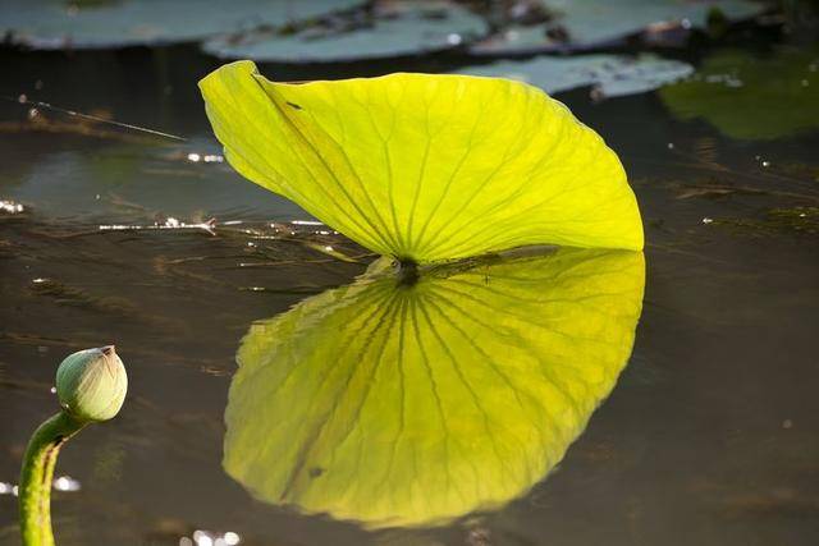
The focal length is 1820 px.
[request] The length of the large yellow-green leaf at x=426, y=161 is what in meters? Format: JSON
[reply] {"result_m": 0.4}
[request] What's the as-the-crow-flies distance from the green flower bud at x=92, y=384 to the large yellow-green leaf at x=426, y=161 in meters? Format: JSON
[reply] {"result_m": 0.7}
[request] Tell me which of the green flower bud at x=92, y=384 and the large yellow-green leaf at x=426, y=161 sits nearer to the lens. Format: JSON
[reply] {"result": "green flower bud"}
